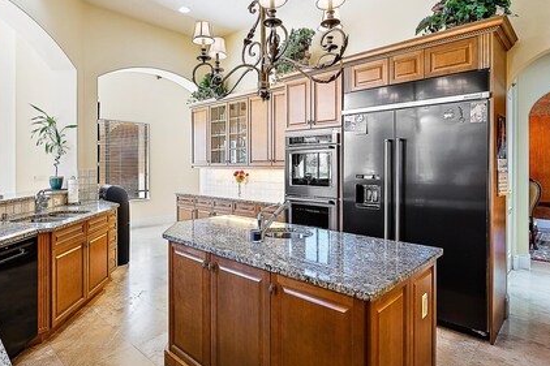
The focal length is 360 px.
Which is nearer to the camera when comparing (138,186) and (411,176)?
(411,176)

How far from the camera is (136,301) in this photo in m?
3.52

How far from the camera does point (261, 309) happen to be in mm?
1792

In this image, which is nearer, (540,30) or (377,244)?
(377,244)

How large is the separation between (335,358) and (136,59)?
15.8 feet

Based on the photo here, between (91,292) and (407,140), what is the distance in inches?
130

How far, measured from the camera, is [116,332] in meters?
2.87

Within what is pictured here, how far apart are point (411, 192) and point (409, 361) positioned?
5.83ft

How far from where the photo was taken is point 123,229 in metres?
4.66

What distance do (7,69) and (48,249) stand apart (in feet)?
12.6

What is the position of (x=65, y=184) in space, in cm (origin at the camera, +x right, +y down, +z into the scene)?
(-261, 1, 420)

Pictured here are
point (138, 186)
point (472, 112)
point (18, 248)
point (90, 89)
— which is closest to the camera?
point (18, 248)

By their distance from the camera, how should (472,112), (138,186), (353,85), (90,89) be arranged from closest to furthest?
(472,112) → (353,85) → (90,89) → (138,186)

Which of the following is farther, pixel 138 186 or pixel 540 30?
pixel 138 186

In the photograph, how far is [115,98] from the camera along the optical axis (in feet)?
22.8

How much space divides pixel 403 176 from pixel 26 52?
17.4 ft

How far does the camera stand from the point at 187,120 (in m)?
8.24

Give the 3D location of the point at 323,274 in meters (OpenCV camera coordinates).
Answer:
(0.20, 0.39, 1.58)

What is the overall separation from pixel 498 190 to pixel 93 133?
172 inches

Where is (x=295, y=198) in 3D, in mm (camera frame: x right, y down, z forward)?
(209, 175, 4224)

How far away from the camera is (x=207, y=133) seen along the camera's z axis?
18.7 ft

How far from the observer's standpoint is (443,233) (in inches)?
125

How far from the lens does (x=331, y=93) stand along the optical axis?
12.9ft
